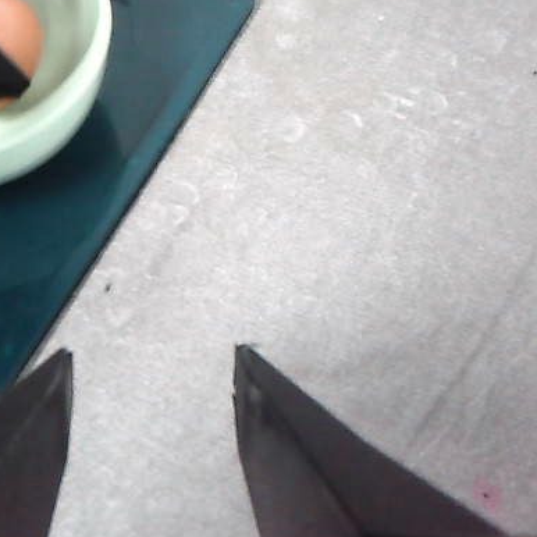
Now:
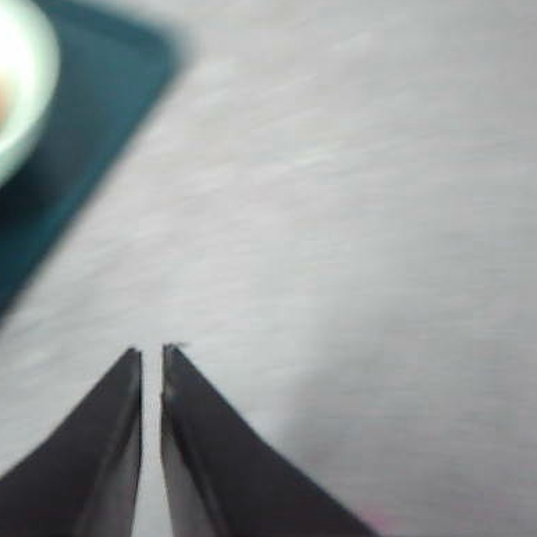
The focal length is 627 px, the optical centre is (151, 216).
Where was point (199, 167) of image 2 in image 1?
[277, 115]
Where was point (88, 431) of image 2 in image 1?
on the gripper
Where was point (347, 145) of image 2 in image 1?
[438, 85]
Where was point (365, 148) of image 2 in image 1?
[458, 88]
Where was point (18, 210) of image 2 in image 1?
[91, 165]
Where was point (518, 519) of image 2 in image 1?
out of view
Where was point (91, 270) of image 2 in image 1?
[168, 227]
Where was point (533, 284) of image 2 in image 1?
out of view
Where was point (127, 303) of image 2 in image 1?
[206, 261]
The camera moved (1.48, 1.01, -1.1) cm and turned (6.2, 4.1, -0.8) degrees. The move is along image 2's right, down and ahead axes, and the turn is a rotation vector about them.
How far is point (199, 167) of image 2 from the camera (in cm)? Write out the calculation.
Same point in image 1: (277, 115)
Lens distortion: small
Without the rotation = (277, 115) rotated by (-6.2, -4.1, 0.8) degrees = (231, 186)
Parallax in x = 231 - 199 = 32 px
Pixels from centre = 231 - 151 = 80 px
Depth = (focal length * move right - pixels from centre * move ahead) / parallax = (627 * 1.48 - 80 * (-1.1)) / 32 = (927.96 - (-88)) / 32 = 1015.96 / 32 = 31.7 cm
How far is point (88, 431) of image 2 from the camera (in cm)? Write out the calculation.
Same point in image 1: it moves with the camera, so can't triangulate
Estimated depth ~ 9.0 cm
